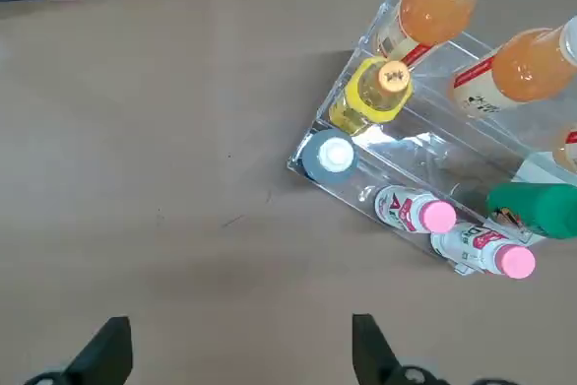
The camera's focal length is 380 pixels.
(1) Identify whether the green bottle at pixel 539,208 is left or right of the gripper in the image.
Solution: right
(2) How much farther forward along the tool axis is the green bottle at pixel 539,208 than the fingertips?
Solution: 11.2 inches
